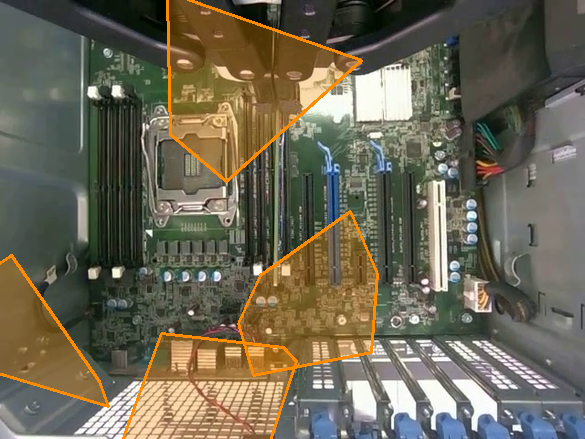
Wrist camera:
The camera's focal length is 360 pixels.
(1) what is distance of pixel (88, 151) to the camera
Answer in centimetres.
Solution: approx. 30.6cm
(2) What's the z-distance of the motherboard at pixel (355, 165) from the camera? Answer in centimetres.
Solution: approx. 29.6cm
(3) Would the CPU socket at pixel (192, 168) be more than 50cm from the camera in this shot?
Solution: no
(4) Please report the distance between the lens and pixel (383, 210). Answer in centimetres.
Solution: approx. 29.2cm
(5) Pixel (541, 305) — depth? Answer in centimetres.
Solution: approx. 22.2cm
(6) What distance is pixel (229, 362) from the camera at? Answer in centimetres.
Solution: approx. 28.0cm
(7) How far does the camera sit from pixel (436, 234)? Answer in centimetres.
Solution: approx. 27.8cm
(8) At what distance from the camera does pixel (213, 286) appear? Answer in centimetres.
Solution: approx. 29.9cm
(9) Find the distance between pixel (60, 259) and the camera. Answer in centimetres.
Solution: approx. 27.2cm
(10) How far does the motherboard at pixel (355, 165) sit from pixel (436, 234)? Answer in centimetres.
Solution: approx. 8.4cm
